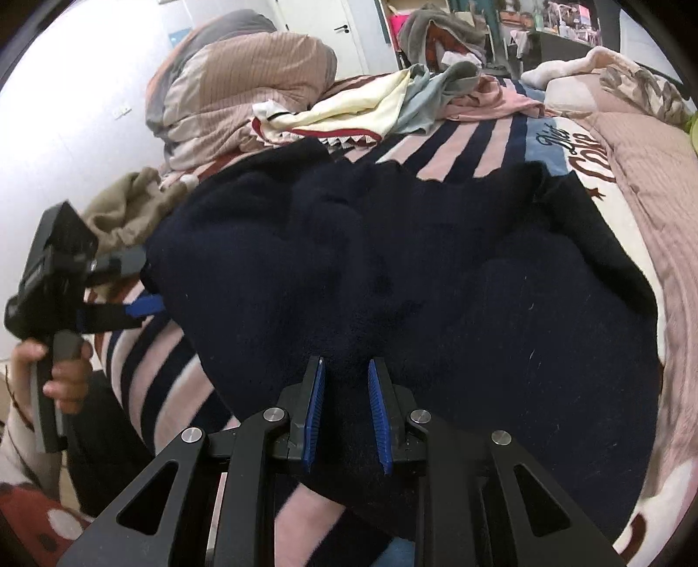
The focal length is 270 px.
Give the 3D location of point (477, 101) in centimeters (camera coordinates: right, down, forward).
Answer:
(26.5, -37.8, 36.8)

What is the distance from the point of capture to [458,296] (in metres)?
0.140

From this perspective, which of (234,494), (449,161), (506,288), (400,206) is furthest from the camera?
(449,161)

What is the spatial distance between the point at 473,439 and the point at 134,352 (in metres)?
0.311

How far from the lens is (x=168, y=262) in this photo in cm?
15.6

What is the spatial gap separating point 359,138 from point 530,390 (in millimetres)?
400

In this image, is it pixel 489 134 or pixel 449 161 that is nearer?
pixel 449 161

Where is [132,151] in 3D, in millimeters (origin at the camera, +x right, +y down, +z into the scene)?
(-1668, -1158, 1411)

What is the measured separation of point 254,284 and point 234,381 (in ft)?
0.177

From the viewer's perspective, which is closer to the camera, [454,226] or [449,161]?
[454,226]

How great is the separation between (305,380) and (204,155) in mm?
675

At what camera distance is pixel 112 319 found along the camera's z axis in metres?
0.192

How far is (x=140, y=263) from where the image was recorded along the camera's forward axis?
0.135m

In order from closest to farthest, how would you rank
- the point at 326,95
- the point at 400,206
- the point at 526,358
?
the point at 526,358 → the point at 400,206 → the point at 326,95

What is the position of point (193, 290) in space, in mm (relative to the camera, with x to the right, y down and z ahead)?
(-91, -4, 148)

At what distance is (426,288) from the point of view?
147 millimetres

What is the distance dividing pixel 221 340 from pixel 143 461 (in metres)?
0.152

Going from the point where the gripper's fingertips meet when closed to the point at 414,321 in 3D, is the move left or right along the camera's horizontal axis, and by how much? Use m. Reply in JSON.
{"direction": "right", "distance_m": 0.036}

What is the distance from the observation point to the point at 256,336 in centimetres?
12.8

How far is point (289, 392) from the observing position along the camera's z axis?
0.092 meters

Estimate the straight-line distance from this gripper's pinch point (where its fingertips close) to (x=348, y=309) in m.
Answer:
0.032

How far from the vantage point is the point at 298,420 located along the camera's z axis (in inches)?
2.97

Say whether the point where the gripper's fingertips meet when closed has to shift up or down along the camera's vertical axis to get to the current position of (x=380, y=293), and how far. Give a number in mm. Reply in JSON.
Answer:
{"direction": "up", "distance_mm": 38}

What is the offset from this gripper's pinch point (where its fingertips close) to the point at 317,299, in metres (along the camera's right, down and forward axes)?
(-0.014, -0.035, 0.015)

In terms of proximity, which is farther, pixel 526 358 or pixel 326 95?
pixel 326 95

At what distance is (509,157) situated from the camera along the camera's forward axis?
0.281 m
